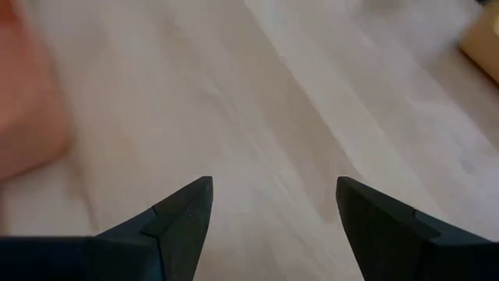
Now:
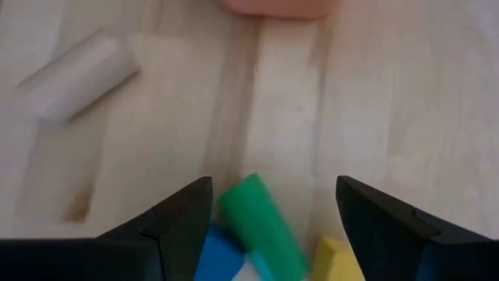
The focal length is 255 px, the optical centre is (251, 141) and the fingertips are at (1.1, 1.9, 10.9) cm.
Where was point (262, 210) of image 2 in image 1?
out of view
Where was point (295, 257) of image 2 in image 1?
out of view
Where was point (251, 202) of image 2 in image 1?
out of view
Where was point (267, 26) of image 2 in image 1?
[7, 190]
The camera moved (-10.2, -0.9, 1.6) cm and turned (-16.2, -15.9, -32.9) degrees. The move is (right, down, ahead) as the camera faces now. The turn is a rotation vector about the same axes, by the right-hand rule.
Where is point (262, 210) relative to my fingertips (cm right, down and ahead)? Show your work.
Same point in image 1: out of view, so can't triangulate
Estimated depth ≈ 13.4 cm
Right of the camera = (x - centre x) × depth / focal length = (262 - 251) × 13.4 / 255 = 0.6 cm
Down from the camera = (y - centre y) × depth / focal length = (210 - 141) × 13.4 / 255 = 3.6 cm
From the fingertips = (right, down, depth) - fingertips = (0.6, 3.6, 13.4) - (1.1, 1.9, 10.9) = (-0.5, 1.7, 2.5) cm
Between the fingers? no
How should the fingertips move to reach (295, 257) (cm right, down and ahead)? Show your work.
Same point in image 1: out of view, so can't triangulate
Estimated depth ≈ 13.3 cm
Right of the camera = (x - centre x) × depth / focal length = (295 - 251) × 13.3 / 255 = 2.3 cm
Down from the camera = (y - centre y) × depth / focal length = (257 - 141) × 13.3 / 255 = 6.1 cm
From the fingertips = (right, down, depth) - fingertips = (2.3, 6.1, 13.3) - (1.1, 1.9, 10.9) = (1.2, 4.2, 2.4) cm
Between the fingers? no
